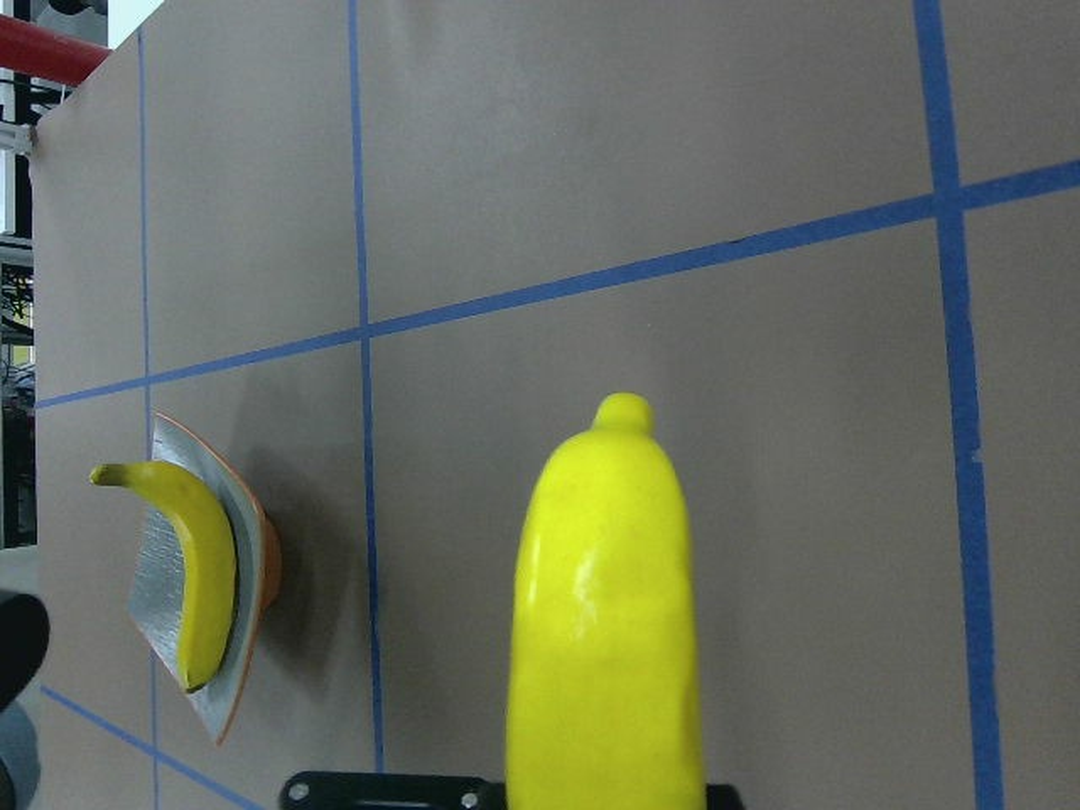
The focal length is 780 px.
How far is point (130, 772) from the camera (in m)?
0.87
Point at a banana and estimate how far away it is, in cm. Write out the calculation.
Position in the image: (601, 707)
Opposite edges: (515, 601), (692, 601)
Size in the image = 692 - 515 = 177 px
Actual size ≈ 3.1 cm
Distance from the camera = focal length · actual size / size in the image = 780 · 3.1 / 177 = 13.7 cm
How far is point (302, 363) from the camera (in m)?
0.64
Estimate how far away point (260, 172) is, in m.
0.69
